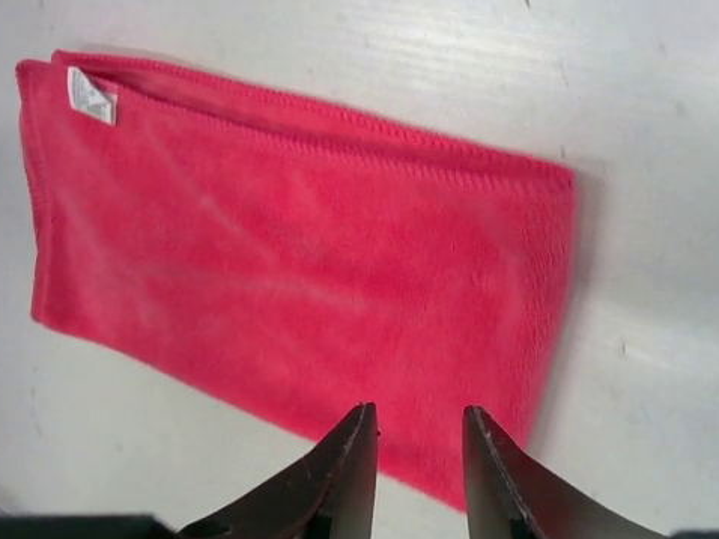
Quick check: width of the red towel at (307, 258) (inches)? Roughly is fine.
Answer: Probably around 6 in.
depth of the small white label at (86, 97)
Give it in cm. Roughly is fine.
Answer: It's 28 cm away.
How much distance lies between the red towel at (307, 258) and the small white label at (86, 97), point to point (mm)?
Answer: It comes to 140 mm.
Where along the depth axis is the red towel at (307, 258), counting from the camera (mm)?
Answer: Estimated at 265 mm.
